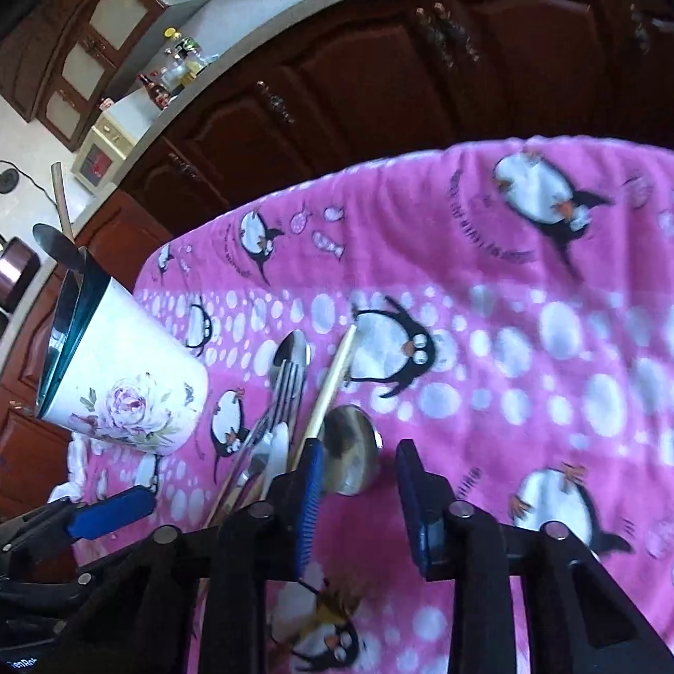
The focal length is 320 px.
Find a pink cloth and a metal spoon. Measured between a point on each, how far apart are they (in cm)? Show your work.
Pink cloth: pixel (557, 305), depth ≈ 11.6 cm
Metal spoon: pixel (352, 443), depth ≈ 13.9 cm
Gap across the image ≈ 10.7 cm
Depth gap = 13.9 - 11.6 = 2.3 cm
Total distance = √(gap across the image² + depth gap²) = √(10.7² + 2.3²) = 10.9 cm
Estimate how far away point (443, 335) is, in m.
0.15
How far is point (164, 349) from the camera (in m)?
0.20
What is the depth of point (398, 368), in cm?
15.4
